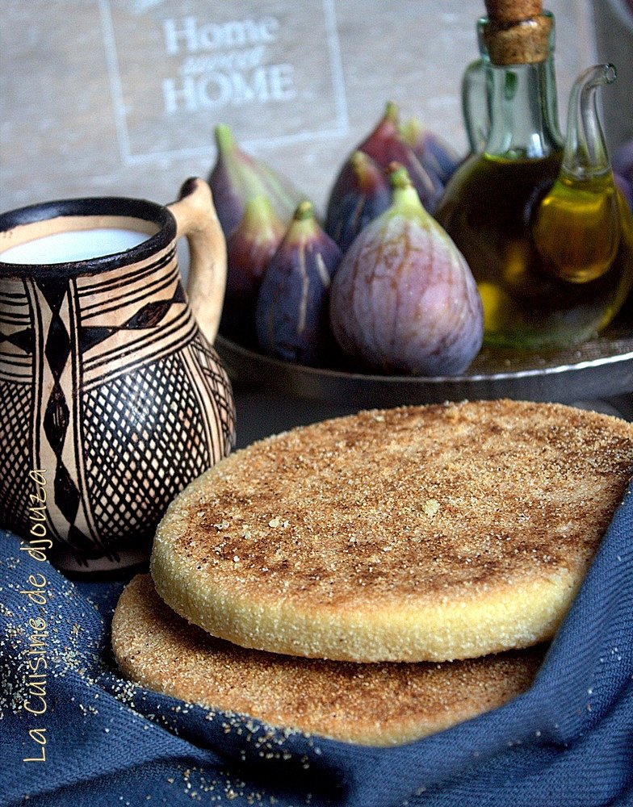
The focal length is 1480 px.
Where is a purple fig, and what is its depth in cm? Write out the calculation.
Pixel: (407, 293)
Edge pixels: (392, 167), (421, 374)
Span in the image = sqrt((421 - 392)^2 + (374 - 167)^2) = 209 px
Actual span ≈ 7.1 cm
Distance = focal length * actual span / span in the image = 1480 * 7.1 / 209 = 50.3 cm
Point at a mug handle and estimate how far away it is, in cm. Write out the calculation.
Pixel: (203, 252)
Edge pixels: (193, 177), (212, 343)
Span in the image = sqrt((212 - 193)^2 + (343 - 177)^2) = 167 px
Actual span ≈ 5.6 cm
Distance = focal length * actual span / span in the image = 1480 * 5.6 / 167 = 49.6 cm
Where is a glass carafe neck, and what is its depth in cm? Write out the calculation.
Pixel: (521, 106)
Edge pixels: (484, 18), (526, 157)
Span in the image = sqrt((526 - 484)^2 + (157 - 18)^2) = 145 px
Actual span ≈ 5.1 cm
Distance = focal length * actual span / span in the image = 1480 * 5.1 / 145 = 52.1 cm
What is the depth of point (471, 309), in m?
0.503
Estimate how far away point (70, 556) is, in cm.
45.9
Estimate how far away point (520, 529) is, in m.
0.396
